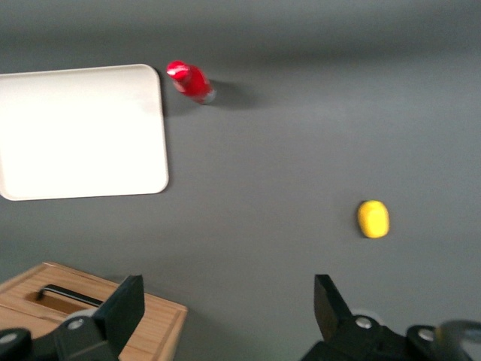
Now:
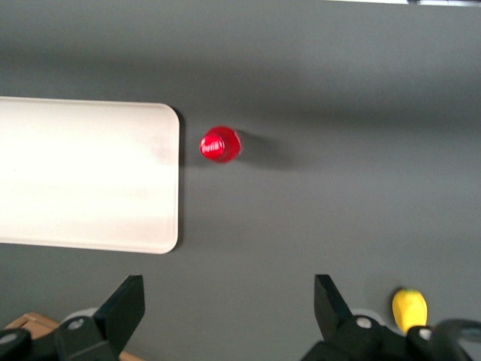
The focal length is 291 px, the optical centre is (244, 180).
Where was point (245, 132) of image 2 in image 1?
[214, 80]
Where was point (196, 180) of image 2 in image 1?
[178, 126]
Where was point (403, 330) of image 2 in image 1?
[369, 235]
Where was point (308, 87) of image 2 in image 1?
[262, 36]
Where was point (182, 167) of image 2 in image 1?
[165, 117]
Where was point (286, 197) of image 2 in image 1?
[255, 132]
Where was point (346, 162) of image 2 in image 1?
[302, 95]
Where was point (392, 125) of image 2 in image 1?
[337, 60]
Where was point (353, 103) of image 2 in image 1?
[301, 45]
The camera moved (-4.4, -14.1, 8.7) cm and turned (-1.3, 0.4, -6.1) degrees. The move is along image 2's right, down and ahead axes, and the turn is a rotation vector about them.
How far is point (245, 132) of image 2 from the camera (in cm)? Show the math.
In image 1: (214, 80)
Lens distortion: small
With the camera's turn undone = (214, 80) rotated by (1.3, -0.4, 6.1) degrees = (223, 70)
Disparity in y = 70 - 132 = -62 px
Pixels from centre = 70 - 180 = -110 px
Depth = (focal length * move down - pixels from centre * move ahead) / disparity = (291 * (-14.1) - (-110) * 8.7) / (-62) = (-4103.1 - (-957)) / (-62) = -3146.1 / (-62) = 50.7 cm
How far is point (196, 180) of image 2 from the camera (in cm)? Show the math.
In image 1: (178, 126)
Lens distortion: small
With the camera's turn undone = (178, 126) rotated by (1.3, -0.4, 6.1) degrees = (182, 112)
Disparity in y = 112 - 180 = -68 px
Pixels from centre = 112 - 180 = -68 px
Depth = (focal length * move down - pixels from centre * move ahead) / disparity = (291 * (-14.1) - (-68) * 8.7) / (-68) = (-4103.1 - (-591.6)) / (-68) = -3511.5 / (-68) = 51.6 cm
